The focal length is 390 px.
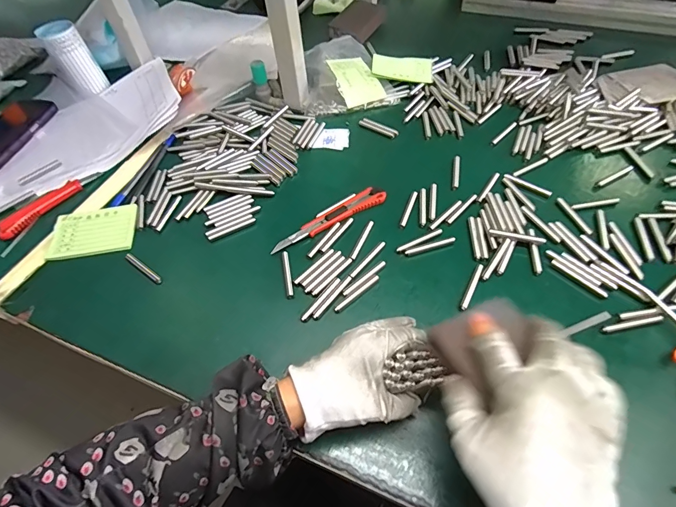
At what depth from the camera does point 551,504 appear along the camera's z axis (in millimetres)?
202

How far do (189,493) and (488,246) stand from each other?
0.356 meters

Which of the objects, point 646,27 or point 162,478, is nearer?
point 162,478

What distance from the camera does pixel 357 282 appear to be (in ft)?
1.344

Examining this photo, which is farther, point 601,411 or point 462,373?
point 462,373

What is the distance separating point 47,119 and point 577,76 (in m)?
0.862

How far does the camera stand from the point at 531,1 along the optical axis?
0.737m

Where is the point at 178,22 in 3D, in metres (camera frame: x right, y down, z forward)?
(-0.332, -0.482, 0.808)

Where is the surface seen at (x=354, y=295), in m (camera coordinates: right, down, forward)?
(0.017, 0.044, 0.401)

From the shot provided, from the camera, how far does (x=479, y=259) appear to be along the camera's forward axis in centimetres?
41.8

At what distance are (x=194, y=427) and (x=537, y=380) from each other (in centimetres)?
23.2

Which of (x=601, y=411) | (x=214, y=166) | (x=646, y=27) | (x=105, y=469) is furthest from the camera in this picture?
(x=646, y=27)

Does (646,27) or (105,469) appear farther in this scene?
(646,27)

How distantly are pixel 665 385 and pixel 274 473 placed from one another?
34.1 centimetres

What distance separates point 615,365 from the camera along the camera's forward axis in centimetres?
34.9

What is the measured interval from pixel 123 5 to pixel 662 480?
876 mm

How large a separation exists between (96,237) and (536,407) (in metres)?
0.493

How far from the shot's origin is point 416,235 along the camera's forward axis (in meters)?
0.446

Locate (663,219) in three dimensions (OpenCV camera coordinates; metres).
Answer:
(0.371, -0.039, 0.441)

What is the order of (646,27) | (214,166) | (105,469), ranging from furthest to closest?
(646,27)
(214,166)
(105,469)

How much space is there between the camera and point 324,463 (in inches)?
12.24

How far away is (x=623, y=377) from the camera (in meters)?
0.343

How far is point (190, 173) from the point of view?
51.9 centimetres
